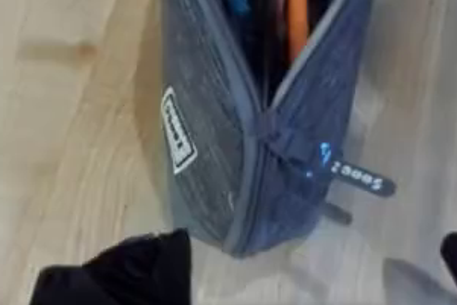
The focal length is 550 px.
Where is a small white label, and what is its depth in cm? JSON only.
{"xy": [178, 138], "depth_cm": 25.9}
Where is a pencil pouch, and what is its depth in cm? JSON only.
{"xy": [255, 164], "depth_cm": 21.8}
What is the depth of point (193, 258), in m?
0.286
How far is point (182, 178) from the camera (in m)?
0.262
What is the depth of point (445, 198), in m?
0.293
